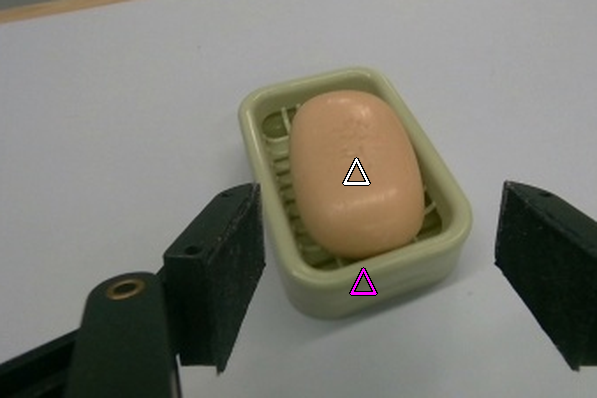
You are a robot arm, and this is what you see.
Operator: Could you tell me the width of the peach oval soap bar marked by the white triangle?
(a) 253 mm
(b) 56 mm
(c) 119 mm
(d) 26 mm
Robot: b
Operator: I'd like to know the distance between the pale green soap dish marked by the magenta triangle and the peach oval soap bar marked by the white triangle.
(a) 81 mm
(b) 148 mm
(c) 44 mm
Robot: c
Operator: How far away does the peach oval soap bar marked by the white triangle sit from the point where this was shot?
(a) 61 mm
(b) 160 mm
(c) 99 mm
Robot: b
